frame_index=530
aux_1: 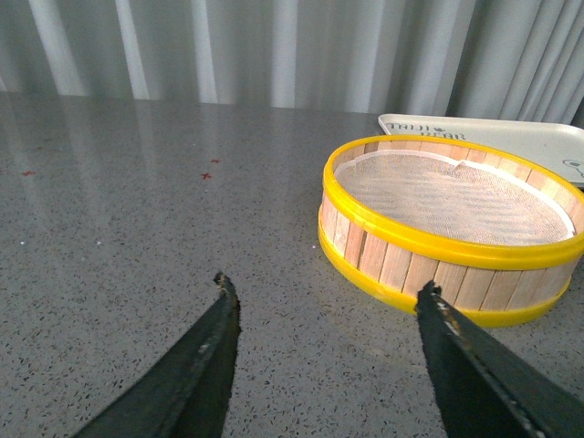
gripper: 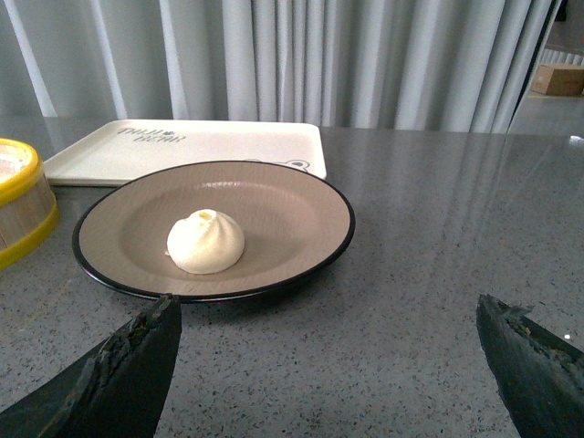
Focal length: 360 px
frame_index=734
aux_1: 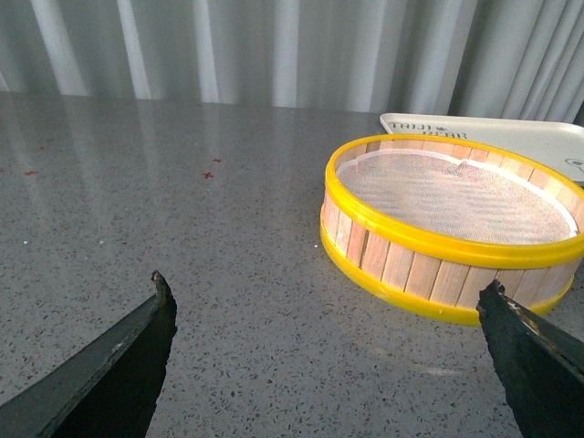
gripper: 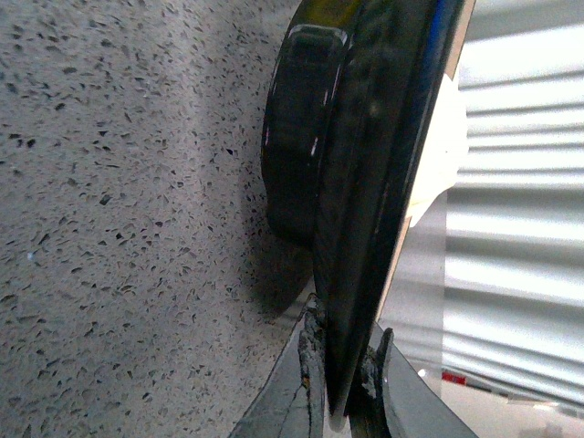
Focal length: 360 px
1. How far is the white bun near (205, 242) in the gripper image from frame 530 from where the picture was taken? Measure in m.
The camera is separated from the white bun near (205, 242) in the gripper image from frame 530 by 0.260 m.
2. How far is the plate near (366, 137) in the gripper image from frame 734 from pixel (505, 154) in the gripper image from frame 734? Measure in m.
Between the plate near (366, 137) in the gripper image from frame 734 and pixel (505, 154) in the gripper image from frame 734, the distance is 0.553 m.
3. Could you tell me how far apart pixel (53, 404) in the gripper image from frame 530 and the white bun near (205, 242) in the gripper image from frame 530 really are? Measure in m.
Taking depth into account, pixel (53, 404) in the gripper image from frame 530 and the white bun near (205, 242) in the gripper image from frame 530 are 0.200 m apart.
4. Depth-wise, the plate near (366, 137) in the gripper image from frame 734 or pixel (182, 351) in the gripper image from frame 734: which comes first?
The nearer to the camera, of the plate near (366, 137) in the gripper image from frame 734 and pixel (182, 351) in the gripper image from frame 734, is the plate near (366, 137) in the gripper image from frame 734.
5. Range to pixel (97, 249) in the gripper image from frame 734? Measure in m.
The image puts pixel (97, 249) in the gripper image from frame 734 at a depth of 0.099 m.
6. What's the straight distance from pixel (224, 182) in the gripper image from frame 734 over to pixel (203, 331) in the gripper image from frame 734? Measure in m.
The distance of pixel (224, 182) in the gripper image from frame 734 from pixel (203, 331) in the gripper image from frame 734 is about 0.057 m.
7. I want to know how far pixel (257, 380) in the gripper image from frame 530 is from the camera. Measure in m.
Relative to the camera, pixel (257, 380) in the gripper image from frame 530 sits at a depth of 0.222 m.
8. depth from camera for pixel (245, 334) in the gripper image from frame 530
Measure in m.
The estimated depth of pixel (245, 334) in the gripper image from frame 530 from the camera is 0.254 m.
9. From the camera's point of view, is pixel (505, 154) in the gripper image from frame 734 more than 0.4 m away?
yes
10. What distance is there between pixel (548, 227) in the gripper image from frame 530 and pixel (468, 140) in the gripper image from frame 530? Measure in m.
Going straight from pixel (548, 227) in the gripper image from frame 530 to pixel (468, 140) in the gripper image from frame 530 covers 0.323 m.
